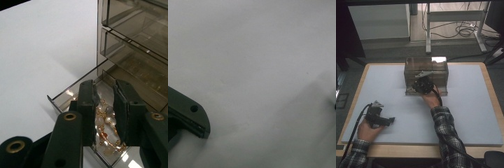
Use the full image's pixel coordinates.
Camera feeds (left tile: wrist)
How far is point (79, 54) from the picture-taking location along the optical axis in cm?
21.8

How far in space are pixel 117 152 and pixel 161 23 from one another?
105mm

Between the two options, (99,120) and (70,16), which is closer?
(99,120)

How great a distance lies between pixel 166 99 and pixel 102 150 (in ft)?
0.228

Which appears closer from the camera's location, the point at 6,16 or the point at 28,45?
the point at 28,45

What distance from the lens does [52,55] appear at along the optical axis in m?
0.220

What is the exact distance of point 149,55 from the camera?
111 mm

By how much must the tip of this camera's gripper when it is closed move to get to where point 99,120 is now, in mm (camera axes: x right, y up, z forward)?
(0, -26, 35)

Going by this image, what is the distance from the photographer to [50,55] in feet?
0.717

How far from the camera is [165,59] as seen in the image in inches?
4.00

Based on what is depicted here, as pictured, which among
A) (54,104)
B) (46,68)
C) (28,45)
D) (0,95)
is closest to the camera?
(54,104)

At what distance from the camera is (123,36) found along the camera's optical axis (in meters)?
0.122

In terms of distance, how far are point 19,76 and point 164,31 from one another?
0.559 feet

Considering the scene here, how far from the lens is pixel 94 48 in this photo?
0.224 metres

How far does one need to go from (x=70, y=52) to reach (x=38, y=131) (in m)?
0.119

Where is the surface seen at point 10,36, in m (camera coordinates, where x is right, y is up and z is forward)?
(-0.119, 0.076, 0.251)

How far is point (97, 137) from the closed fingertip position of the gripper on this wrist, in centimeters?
4.9

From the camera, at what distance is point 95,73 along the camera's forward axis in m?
0.161

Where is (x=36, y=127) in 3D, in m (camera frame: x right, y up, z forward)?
(-0.048, -0.044, 0.155)

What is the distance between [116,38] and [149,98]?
63 mm

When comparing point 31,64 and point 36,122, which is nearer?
point 36,122

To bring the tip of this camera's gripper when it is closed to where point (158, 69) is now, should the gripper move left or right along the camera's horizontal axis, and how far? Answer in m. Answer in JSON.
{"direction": "right", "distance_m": 0.041}

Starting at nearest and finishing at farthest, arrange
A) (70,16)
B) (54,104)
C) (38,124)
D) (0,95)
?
1. (54,104)
2. (38,124)
3. (0,95)
4. (70,16)

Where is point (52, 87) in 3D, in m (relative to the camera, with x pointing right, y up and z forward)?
(-0.038, -0.005, 0.184)

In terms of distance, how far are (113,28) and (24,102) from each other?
0.404 ft

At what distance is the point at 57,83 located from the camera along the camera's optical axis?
188 millimetres

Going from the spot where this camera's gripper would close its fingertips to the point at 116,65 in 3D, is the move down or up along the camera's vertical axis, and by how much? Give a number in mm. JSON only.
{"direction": "up", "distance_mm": 28}
